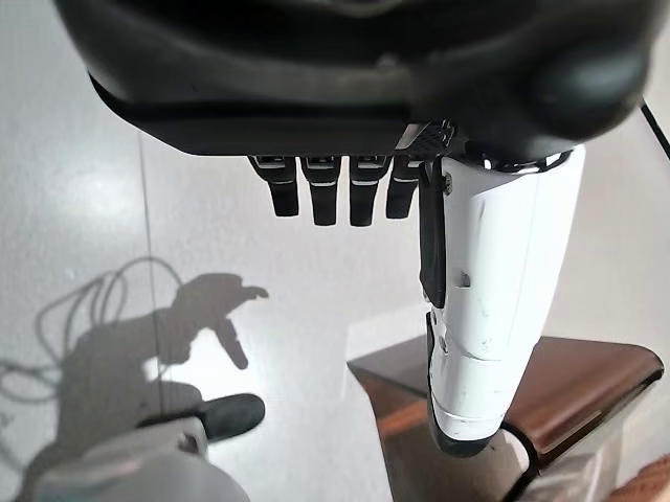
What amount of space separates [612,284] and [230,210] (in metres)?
1.072

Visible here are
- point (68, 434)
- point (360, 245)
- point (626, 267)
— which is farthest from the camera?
point (626, 267)

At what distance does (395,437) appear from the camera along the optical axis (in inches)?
24.79

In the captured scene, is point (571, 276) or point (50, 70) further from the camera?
point (571, 276)

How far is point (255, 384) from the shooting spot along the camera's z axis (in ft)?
1.846

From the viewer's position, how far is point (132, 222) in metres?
0.568

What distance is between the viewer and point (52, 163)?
549 mm

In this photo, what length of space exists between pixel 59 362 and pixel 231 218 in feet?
1.077

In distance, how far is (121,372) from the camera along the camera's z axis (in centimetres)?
50.5

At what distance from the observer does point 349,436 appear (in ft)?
1.960

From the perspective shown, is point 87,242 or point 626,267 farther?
point 626,267

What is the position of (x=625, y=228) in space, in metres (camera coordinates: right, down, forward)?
(0.897, -0.056, 1.078)

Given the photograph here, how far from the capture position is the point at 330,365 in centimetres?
61.0

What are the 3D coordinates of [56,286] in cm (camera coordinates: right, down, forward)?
(-43.4, 6.0, 50.6)

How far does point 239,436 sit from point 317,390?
0.142 metres

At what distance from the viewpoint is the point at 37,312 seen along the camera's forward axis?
48.9 cm

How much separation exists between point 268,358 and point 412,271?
33.6 cm
